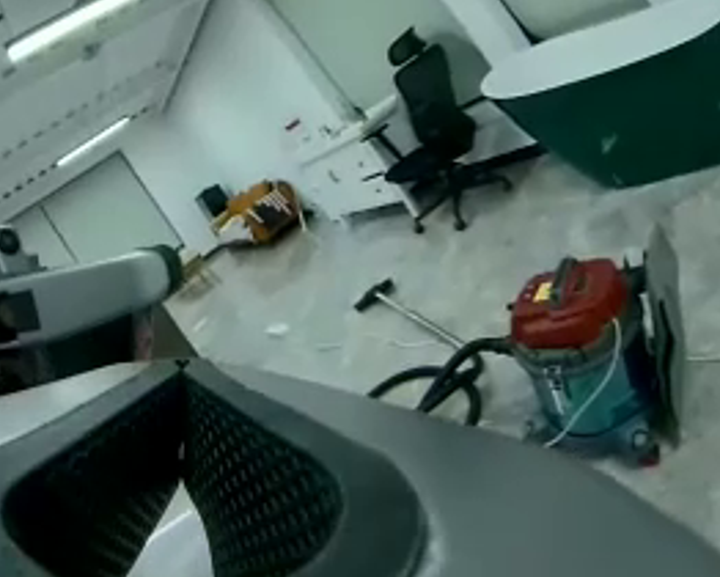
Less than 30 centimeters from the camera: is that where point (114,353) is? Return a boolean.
true
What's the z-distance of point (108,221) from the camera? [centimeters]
That's 463 centimeters.
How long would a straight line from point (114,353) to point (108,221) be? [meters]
About 5.42 meters apart.
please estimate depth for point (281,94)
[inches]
The camera is 155 inches from point (281,94).
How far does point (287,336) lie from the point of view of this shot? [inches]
108 inches, roughly.
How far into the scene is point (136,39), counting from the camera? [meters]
Somewhere near 3.28 meters.
